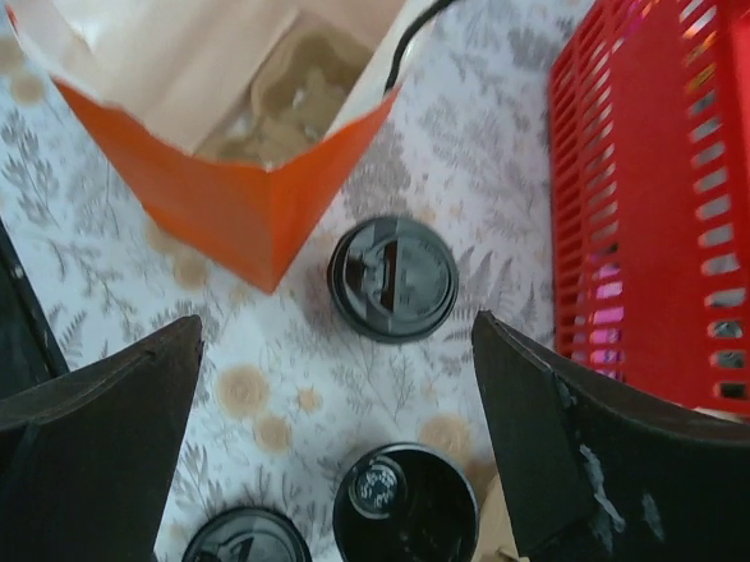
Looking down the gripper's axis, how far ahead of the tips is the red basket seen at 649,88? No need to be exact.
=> ~22 centimetres
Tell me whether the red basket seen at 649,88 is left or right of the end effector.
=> Right
